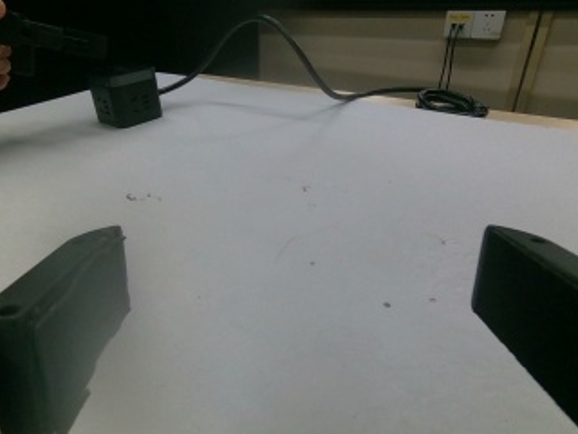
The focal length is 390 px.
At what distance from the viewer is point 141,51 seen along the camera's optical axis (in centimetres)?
101.3

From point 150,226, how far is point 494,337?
20.0 centimetres

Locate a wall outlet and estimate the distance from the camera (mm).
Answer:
[475,18], 1300 mm

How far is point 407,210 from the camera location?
262 mm

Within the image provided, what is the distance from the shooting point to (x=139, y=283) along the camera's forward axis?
0.673 ft

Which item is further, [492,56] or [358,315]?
[492,56]

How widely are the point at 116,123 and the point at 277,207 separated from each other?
0.253 m

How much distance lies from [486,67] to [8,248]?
59.06 inches

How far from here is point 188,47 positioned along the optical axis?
113.6 centimetres

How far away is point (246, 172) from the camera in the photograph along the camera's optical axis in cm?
31.7

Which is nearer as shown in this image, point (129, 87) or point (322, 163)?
point (322, 163)

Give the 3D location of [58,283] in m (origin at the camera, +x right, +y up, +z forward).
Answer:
(-0.040, -0.012, 0.066)

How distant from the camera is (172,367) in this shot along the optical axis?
6.31 inches

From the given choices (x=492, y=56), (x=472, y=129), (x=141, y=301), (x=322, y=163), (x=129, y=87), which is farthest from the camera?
(x=492, y=56)

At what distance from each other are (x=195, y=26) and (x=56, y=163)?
952 mm

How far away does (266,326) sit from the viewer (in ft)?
0.588

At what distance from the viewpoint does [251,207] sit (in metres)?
0.270

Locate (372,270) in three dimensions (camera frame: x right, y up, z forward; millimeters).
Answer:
(44, -28, 211)
